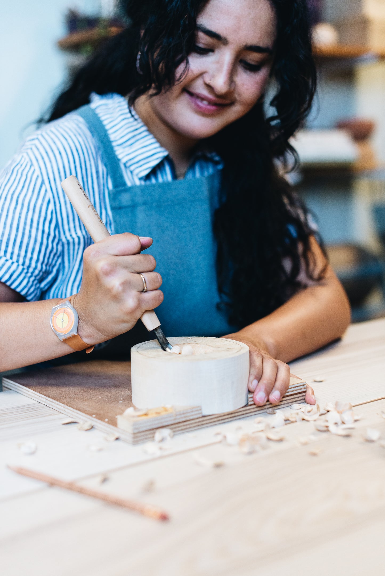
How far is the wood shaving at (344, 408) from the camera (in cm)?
69.7
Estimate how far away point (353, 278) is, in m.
2.676
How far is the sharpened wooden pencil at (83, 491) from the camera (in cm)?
48.1
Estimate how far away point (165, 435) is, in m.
0.607
